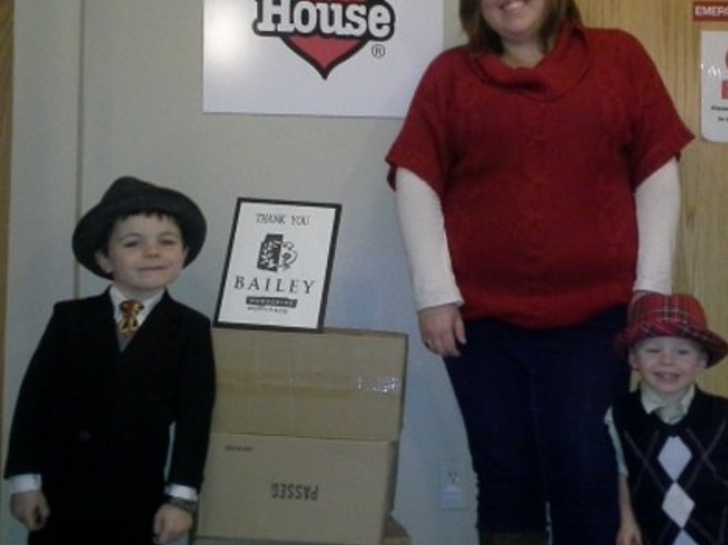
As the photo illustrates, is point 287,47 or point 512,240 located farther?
point 287,47

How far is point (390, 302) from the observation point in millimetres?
2176

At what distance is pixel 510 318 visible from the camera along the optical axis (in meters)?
1.67

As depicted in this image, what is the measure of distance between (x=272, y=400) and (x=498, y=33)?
0.75 m

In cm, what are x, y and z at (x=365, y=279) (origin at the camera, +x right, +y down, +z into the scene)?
(0, 1, 218)

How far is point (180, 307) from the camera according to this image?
1.77 meters

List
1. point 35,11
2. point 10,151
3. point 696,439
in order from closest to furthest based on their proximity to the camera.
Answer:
point 696,439 < point 35,11 < point 10,151

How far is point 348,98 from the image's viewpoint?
7.11ft

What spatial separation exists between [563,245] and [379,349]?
35 cm

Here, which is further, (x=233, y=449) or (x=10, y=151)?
(x=10, y=151)

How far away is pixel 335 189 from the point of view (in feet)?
7.13

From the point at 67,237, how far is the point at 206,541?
2.40 ft

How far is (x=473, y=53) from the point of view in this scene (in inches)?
70.5

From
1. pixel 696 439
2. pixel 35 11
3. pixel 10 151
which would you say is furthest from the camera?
pixel 10 151

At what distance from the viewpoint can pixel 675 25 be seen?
2.20 meters

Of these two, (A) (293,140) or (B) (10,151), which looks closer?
(A) (293,140)

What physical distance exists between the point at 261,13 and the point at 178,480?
1016mm

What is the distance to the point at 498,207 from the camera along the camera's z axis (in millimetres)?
1695

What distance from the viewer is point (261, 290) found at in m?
1.78

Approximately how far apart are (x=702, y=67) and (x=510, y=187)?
0.78 meters

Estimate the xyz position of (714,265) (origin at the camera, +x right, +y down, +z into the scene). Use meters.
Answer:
(0.77, -0.01, 2.20)

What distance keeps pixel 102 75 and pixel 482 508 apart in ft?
3.89

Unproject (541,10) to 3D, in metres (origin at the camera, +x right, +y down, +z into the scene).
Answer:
(0.31, -0.45, 1.74)
